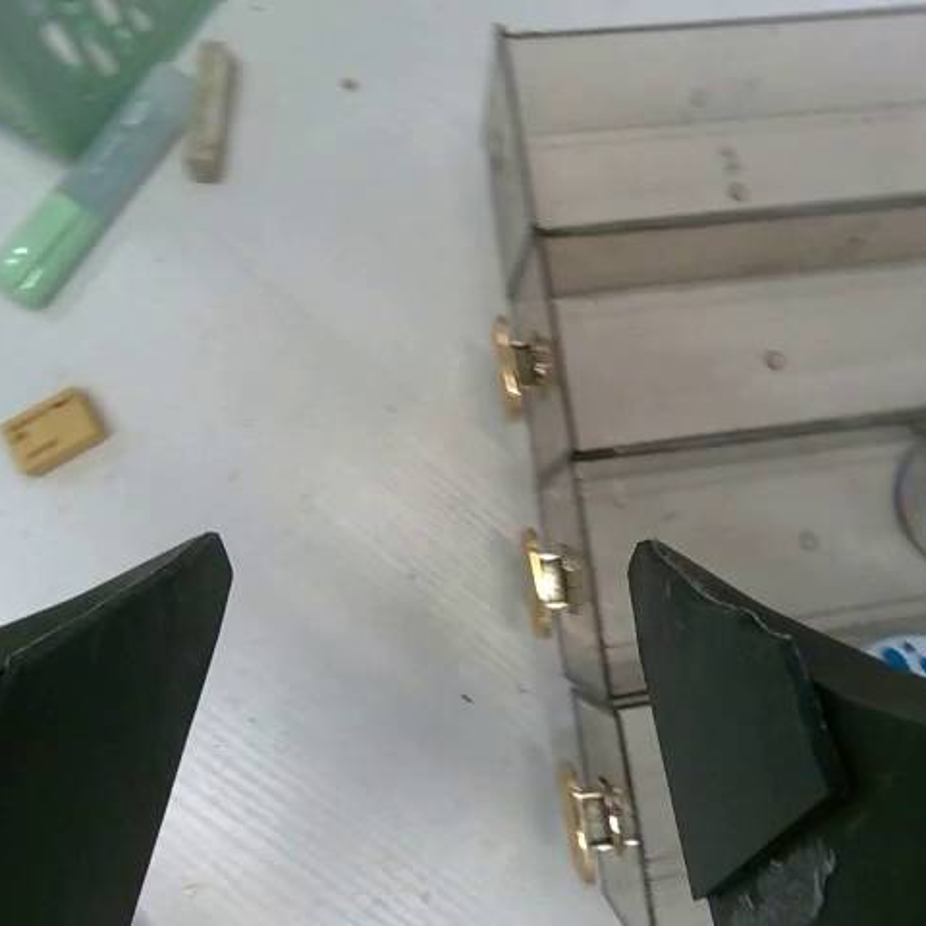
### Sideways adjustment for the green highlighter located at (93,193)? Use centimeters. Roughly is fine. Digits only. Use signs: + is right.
-14

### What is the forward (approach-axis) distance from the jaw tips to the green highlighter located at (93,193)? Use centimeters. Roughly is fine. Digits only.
20

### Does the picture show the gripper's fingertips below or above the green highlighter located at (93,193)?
Below

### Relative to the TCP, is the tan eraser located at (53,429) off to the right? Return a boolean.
False

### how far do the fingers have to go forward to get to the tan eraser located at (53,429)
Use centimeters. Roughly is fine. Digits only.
11

